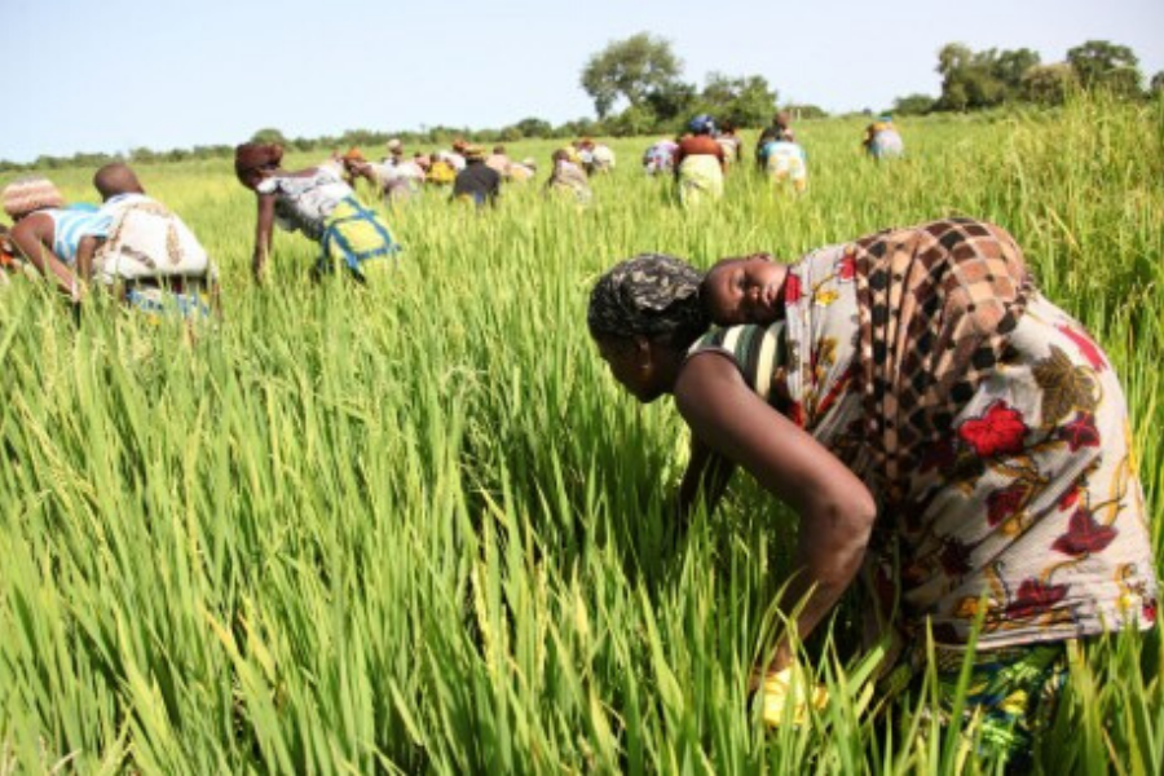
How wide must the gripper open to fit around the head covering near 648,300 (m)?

0.21 m

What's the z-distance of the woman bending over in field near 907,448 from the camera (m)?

1.62 m

